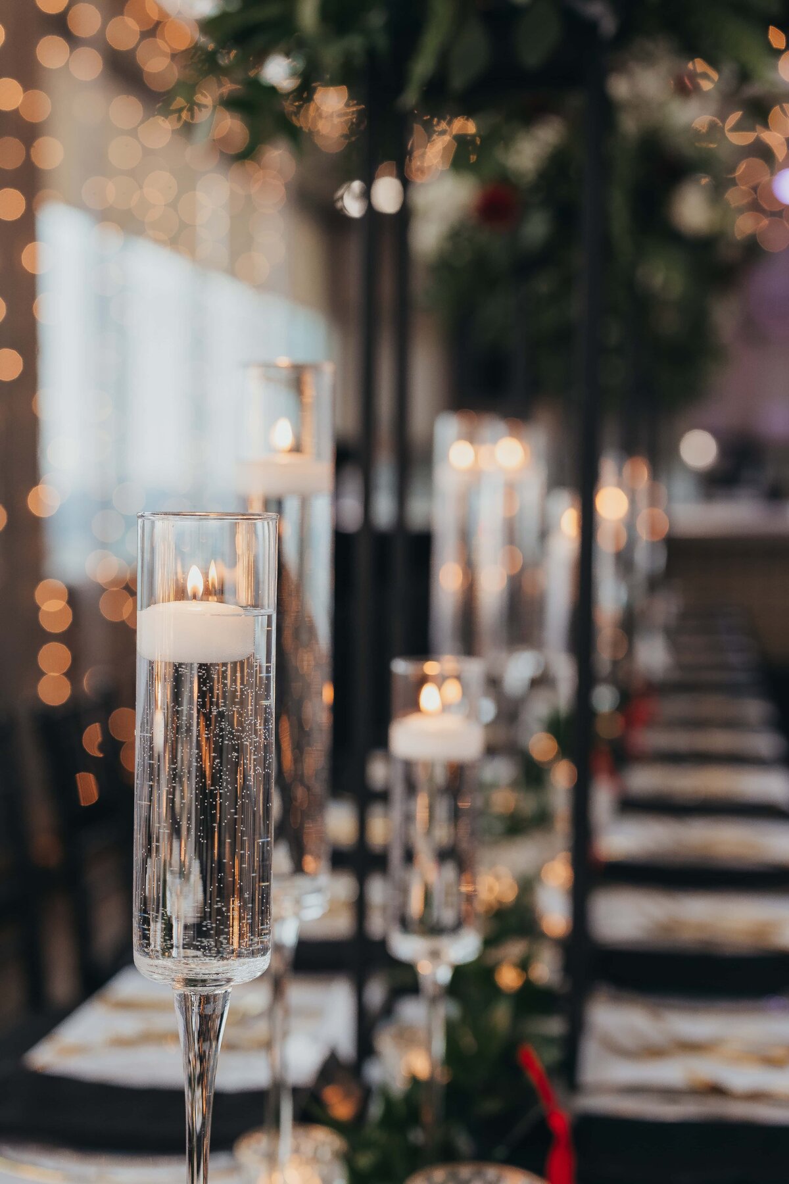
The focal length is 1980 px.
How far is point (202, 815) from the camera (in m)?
0.962
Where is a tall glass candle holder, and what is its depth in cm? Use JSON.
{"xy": [433, 835], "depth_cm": 129.6}
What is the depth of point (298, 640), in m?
1.308
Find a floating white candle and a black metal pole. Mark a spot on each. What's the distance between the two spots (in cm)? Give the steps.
Floating white candle: pixel (195, 629), depth ≈ 94.9 cm
Black metal pole: pixel (589, 519), depth ≈ 152.4 cm
Gap across the image ≈ 25.7 cm
Depth gap = 152.4 − 94.9 = 57.5 cm
Distance = √(gap across the image² + depth gap²) = √(25.7² + 57.5²) = 63.0 cm
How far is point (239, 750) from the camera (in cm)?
95.7
